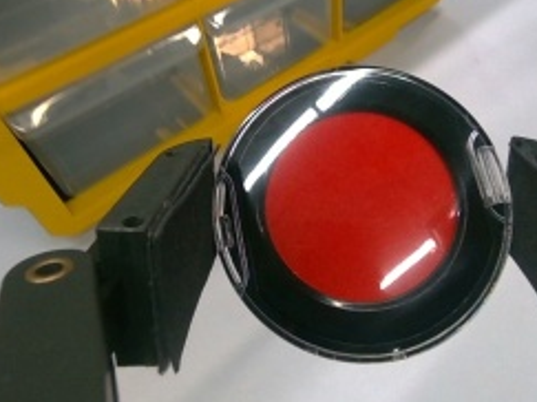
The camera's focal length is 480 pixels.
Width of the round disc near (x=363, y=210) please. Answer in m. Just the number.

0.047

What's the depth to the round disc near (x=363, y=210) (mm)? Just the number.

83

